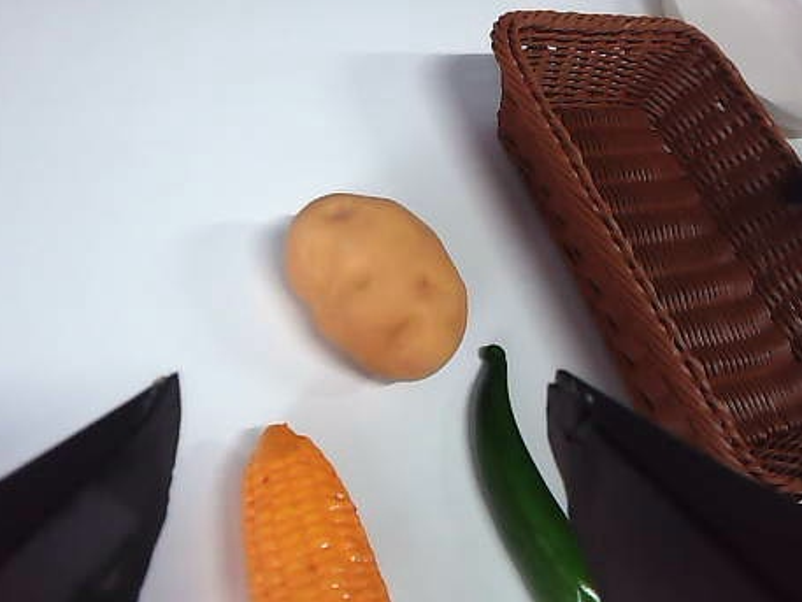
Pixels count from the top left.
How far is the orange-yellow corn at pixel 320,594 from the fingertips, broken down into sideways, up-down and forward-back? Round it.
The fingertips need to go 1 cm left, 13 cm down and 9 cm forward.

What distance lies between the potato at pixel 374,274 and the tips of the gripper? Round it.
19 cm from the fingertips.

